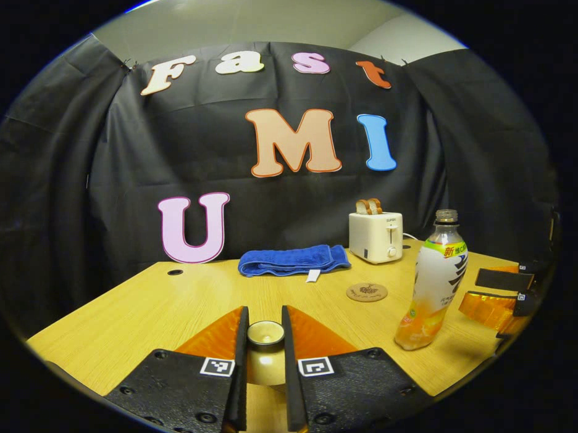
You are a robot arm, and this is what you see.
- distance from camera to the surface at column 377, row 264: 22 inches
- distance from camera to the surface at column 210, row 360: 2 inches
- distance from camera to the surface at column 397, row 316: 11 inches
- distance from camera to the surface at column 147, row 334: 8 inches
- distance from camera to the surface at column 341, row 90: 30 inches
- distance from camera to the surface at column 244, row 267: 22 inches
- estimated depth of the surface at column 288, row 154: 29 inches
